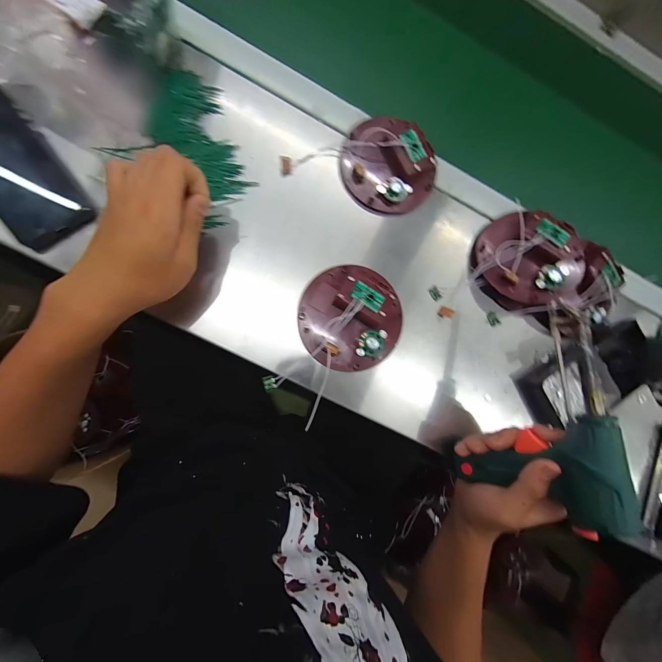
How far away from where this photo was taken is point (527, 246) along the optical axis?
1.116 ft

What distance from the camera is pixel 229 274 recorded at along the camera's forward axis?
0.387 m

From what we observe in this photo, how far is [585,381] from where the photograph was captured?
0.248 metres

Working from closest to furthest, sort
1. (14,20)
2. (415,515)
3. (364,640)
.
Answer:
(364,640)
(14,20)
(415,515)

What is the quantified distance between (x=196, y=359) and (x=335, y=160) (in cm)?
32.1

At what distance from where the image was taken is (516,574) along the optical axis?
57.9cm

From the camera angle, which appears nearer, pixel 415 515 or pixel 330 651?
pixel 330 651

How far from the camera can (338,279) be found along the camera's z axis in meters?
0.335

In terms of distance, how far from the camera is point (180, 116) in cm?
32.2

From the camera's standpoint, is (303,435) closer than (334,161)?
No

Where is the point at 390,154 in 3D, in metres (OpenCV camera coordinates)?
(0.072, -0.213, 0.349)

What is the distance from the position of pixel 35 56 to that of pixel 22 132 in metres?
0.081

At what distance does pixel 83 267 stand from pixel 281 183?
0.732ft

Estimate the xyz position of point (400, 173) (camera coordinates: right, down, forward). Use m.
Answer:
(0.084, -0.193, 0.353)

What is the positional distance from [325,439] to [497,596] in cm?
52.4

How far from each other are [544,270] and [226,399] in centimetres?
44.8

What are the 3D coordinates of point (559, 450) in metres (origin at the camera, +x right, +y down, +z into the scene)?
(0.195, 0.102, 0.247)

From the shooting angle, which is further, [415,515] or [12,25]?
[415,515]

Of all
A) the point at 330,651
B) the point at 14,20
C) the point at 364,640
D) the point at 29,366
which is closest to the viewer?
the point at 330,651

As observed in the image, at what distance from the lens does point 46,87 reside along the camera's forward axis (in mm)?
323

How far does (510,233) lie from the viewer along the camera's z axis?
1.158ft

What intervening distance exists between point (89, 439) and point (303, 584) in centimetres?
69.3

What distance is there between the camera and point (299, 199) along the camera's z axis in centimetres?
36.4
